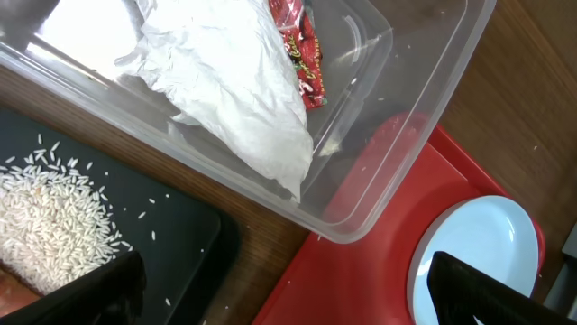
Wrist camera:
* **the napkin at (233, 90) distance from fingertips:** 128mm
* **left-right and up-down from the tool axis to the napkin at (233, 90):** left by 35mm / up by 31mm
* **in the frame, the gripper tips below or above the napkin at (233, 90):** below
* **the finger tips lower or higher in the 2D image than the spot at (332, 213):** lower
